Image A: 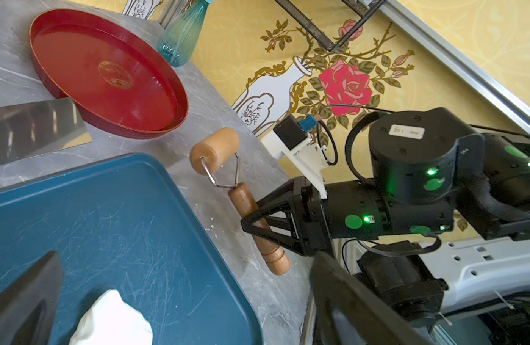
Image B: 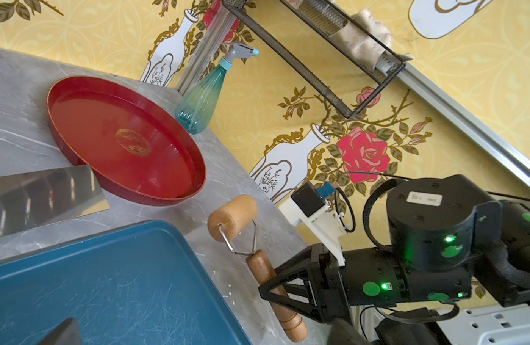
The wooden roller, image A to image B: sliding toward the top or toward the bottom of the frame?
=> toward the bottom
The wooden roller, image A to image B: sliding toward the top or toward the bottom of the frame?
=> toward the bottom
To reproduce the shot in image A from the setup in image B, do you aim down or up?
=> down
